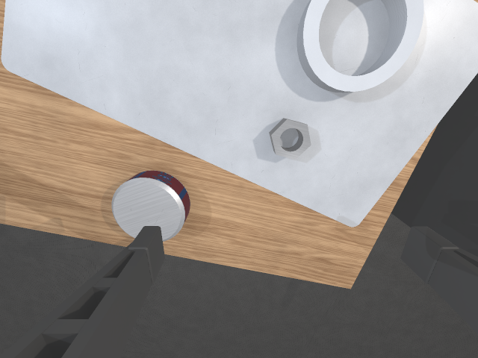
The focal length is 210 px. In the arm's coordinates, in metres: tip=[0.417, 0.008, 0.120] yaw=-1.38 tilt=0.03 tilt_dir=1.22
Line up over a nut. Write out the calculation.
Nut: at (299, 143)
Going straight down, the gripper lands at: (258, 154)
Error right in the picture ≈ 0.044 m
Error up in the picture ≈ 0.016 m
Picture right, in the arm's axes = (cos(yaw), sin(yaw)) = (cos(-1.38), sin(-1.38)) = (0.190, -0.982)
Picture up, in the arm's axes = (-sin(yaw), cos(yaw)) = (0.982, 0.190)
Move = error right × picture right + error up × picture up = 0.044 × (0.190, -0.982) + 0.016 × (0.982, 0.190) = (0.024, -0.040) m
Goal = tip + move = (0.417, 0.008) + (0.024, -0.040) = (0.441, -0.032) m
Distance to move = √(0.024² + (-0.040)²) = 0.047 m
Lined up to begin with (within 0.02 m)? 0.047 ≥ 0.02, so no
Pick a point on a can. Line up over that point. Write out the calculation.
Can: at (151, 203)
Going straight down, the gripper lands at: (258, 154)
Error right in the picture ≈ -0.121 m
Error up in the picture ≈ -0.050 m
Picture right, in the arm's axes = (cos(yaw), sin(yaw)) = (cos(-1.38), sin(-1.38)) = (0.190, -0.982)
Picture up, in the arm's axes = (-sin(yaw), cos(yaw)) = (0.982, 0.190)
Move = error right × picture right + error up × picture up = -0.121 × (0.190, -0.982) + (-0.050) × (0.982, 0.190) = (-0.072, 0.109) m
Goal = tip + move = (0.417, 0.008) + (-0.072, 0.109) = (0.345, 0.117) m
Distance to move = √((-0.072)² + 0.109²) = 0.131 m
Lined up to begin with (within 0.02 m)? 0.131 ≥ 0.02, so no
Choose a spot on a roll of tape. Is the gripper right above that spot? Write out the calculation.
Roll of tape: at (385, 64)
Going straight down, the gripper lands at: (258, 154)
Error right in the picture ≈ 0.113 m
Error up in the picture ≈ 0.092 m
Picture right, in the arm's axes = (cos(yaw), sin(yaw)) = (cos(-1.38), sin(-1.38)) = (0.190, -0.982)
Picture up, in the arm's axes = (-sin(yaw), cos(yaw)) = (0.982, 0.190)
Move = error right × picture right + error up × picture up = 0.113 × (0.190, -0.982) + 0.092 × (0.982, 0.190) = (0.112, -0.093) m
Goal = tip + move = (0.417, 0.008) + (0.112, -0.093) = (0.529, -0.085) m
Distance to move = √(0.112² + (-0.093)²) = 0.146 m
Lined up (within 0.02 m)? 0.146 ≥ 0.02, so no
